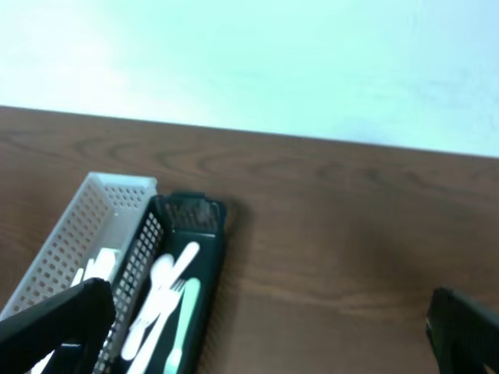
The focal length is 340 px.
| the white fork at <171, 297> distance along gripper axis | 0.313 meters. |
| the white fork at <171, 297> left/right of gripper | Left. |
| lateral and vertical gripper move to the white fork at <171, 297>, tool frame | Left 0.147 meters; down 0.288 meters. |
